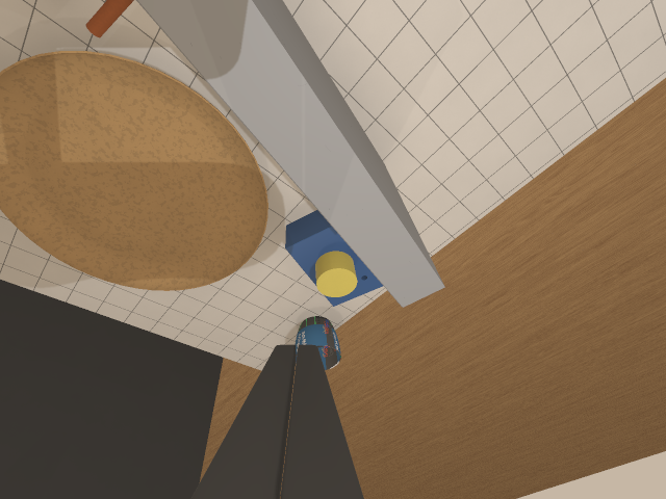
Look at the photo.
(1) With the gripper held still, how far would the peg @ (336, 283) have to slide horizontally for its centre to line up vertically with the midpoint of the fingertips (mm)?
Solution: 92
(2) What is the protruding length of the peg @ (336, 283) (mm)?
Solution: 22
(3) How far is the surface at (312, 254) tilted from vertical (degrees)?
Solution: 89
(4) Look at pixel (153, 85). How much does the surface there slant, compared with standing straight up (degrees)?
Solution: 63
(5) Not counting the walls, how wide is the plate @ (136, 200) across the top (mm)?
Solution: 192
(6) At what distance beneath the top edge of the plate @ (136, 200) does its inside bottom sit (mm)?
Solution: 15
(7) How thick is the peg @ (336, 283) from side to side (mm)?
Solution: 34
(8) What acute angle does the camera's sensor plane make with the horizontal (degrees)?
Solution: 40
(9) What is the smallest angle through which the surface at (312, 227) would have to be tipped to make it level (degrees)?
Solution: 90
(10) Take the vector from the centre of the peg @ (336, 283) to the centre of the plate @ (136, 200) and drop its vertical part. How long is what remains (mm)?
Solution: 162
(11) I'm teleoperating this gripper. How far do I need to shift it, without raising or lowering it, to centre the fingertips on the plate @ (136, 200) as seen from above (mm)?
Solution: 123
